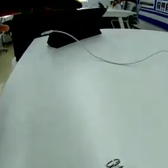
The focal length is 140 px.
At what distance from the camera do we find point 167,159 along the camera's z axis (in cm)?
12.2

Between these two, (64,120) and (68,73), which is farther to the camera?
(68,73)

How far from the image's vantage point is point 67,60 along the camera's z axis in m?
0.363

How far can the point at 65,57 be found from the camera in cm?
38.4

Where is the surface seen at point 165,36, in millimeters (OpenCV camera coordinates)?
(393, -263, 596)

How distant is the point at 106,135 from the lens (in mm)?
163

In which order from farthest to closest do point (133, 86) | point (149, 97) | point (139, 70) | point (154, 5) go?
1. point (154, 5)
2. point (139, 70)
3. point (133, 86)
4. point (149, 97)

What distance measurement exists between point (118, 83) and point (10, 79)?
0.842 feet

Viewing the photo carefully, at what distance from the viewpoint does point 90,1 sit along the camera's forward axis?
12.790ft

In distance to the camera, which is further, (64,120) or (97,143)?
(64,120)

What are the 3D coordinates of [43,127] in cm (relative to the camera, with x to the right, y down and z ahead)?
(-5.9, 5.9, 18.4)

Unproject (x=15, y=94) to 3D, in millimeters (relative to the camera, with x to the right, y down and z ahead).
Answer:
(-141, 15, 261)

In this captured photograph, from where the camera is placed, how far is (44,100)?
234 mm

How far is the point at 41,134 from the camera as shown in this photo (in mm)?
176

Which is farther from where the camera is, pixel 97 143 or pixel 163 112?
pixel 163 112

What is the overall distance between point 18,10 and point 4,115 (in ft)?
0.554

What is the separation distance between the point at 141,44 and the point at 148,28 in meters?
3.719

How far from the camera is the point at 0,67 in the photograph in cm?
260.0

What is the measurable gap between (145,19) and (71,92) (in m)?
4.180

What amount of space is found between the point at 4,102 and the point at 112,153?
0.727ft

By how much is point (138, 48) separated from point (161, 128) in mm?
319

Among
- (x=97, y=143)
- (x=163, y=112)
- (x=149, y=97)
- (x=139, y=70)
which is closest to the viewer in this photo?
(x=97, y=143)

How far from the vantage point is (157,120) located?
0.174m
